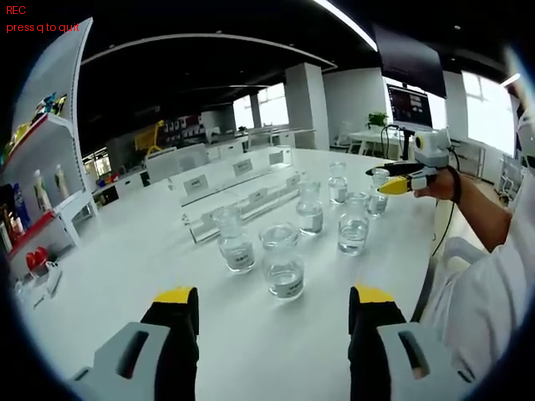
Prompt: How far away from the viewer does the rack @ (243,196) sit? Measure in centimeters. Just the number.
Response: 38.4

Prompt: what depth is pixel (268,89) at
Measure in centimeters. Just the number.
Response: 486.1

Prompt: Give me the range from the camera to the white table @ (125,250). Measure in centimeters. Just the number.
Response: 30.6

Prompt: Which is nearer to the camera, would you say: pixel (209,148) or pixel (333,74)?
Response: pixel (209,148)

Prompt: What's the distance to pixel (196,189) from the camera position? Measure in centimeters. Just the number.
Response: 34.2

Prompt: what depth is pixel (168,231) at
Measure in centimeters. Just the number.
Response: 37.6

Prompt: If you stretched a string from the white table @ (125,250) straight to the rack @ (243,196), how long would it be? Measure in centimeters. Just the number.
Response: 32.9

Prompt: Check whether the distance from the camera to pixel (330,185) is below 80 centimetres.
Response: yep

